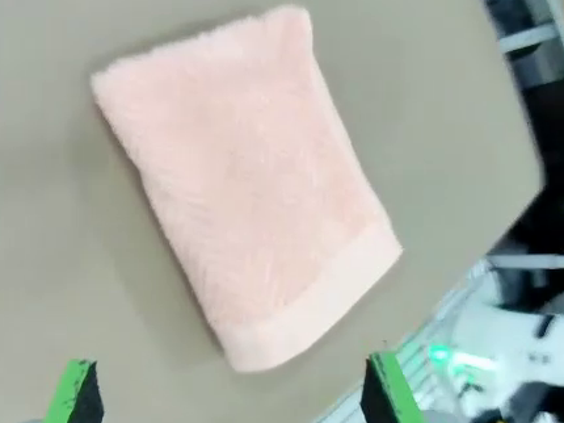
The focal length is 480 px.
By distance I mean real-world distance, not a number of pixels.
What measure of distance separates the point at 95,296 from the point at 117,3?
244 millimetres

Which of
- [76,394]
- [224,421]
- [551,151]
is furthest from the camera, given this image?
[551,151]

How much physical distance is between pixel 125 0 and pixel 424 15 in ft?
1.387

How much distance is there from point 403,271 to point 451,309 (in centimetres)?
33.9

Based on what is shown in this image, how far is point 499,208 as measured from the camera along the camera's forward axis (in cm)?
67.1

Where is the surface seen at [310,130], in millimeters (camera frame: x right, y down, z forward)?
(24, -68, 396)

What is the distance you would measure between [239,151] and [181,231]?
0.074m

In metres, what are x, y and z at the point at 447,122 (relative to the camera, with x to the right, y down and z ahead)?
(0.224, -0.119, 0.609)

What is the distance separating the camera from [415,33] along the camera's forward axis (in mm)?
591

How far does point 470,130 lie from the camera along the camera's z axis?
2.105 ft

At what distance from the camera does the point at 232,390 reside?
39.1 centimetres

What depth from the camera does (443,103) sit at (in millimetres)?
610

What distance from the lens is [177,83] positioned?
1.054 feet

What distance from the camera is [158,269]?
364mm

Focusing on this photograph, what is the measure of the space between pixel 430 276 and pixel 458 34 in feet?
1.212

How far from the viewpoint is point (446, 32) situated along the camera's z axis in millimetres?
638

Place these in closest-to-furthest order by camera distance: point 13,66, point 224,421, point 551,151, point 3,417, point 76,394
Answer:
point 76,394 → point 3,417 → point 13,66 → point 224,421 → point 551,151

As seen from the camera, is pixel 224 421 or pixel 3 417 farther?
pixel 224 421

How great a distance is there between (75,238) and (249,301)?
13.8cm

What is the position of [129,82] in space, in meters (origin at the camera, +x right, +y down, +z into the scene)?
(-0.104, -0.090, 0.309)

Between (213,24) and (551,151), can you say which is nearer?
(213,24)

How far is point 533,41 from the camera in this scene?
153.4 cm

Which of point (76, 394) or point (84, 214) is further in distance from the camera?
point (84, 214)
